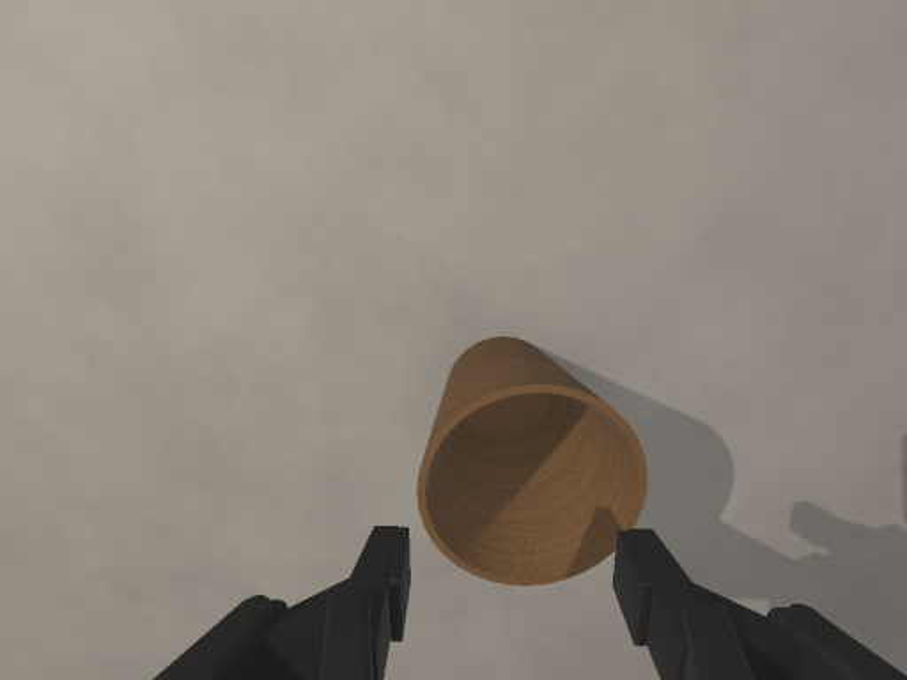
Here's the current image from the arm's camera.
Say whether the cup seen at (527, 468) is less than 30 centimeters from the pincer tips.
Yep.
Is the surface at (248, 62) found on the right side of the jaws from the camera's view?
Nope.
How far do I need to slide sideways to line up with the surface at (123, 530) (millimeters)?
left 195
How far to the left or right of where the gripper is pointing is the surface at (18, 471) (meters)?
left 0.242
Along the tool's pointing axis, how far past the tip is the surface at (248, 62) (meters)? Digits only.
0.146
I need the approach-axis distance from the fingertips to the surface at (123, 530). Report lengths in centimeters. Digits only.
14.6
